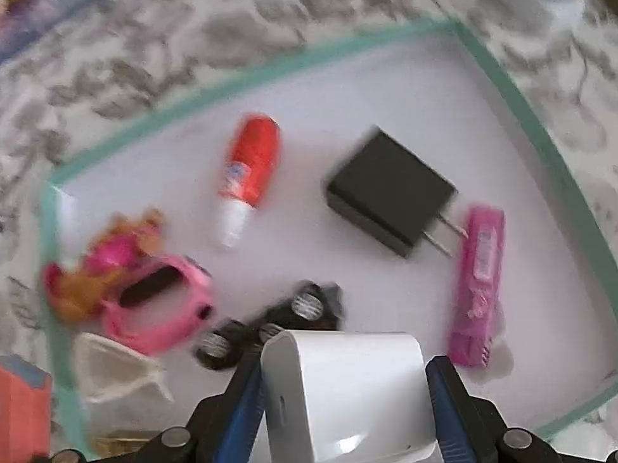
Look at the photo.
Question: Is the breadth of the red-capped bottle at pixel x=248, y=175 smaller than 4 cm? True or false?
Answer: true

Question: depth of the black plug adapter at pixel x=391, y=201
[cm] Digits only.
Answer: 17.3

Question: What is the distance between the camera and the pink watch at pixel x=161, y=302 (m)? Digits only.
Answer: 0.197

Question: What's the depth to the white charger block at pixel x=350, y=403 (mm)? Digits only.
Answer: 96

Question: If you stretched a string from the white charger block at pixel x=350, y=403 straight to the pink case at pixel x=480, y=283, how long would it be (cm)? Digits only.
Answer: 10.5

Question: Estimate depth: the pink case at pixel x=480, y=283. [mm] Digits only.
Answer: 176

